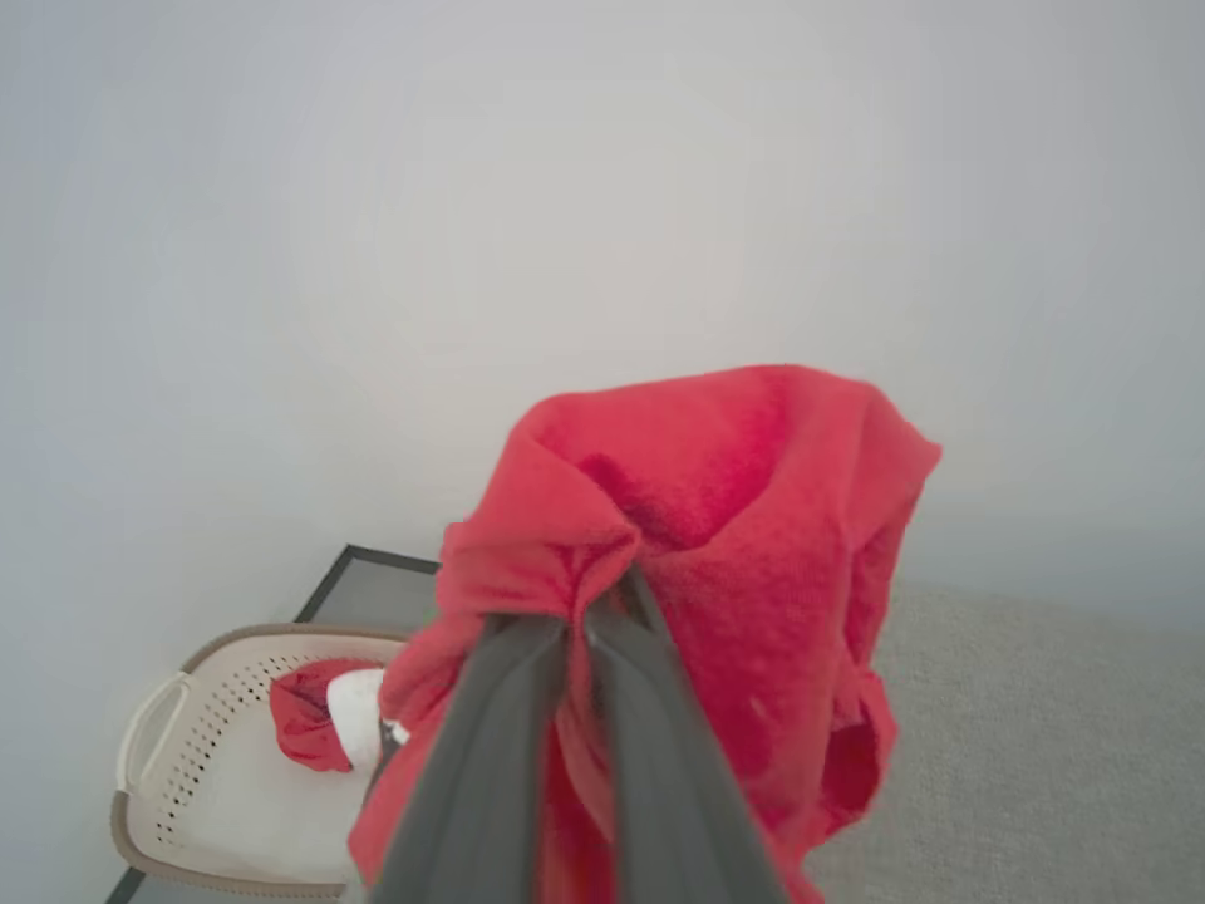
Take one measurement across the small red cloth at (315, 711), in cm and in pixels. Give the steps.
True size ≈ 10.1 cm
Endpoints: (301, 762), (330, 660)
Apparent size = √((330 - 301)² + (762 - 660)²) = 106 px
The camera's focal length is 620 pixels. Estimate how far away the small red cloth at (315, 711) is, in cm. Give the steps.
Depth = focal length × true size / apparent size = 620 × 10.1 / 106 = 59.1 cm
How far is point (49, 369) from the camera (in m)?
0.478
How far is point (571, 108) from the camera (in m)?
0.399
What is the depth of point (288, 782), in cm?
61.5
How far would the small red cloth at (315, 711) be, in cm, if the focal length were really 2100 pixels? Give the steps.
Depth = focal length × true size / apparent size = 2100 × 10.1 / 106 = 200.1 cm
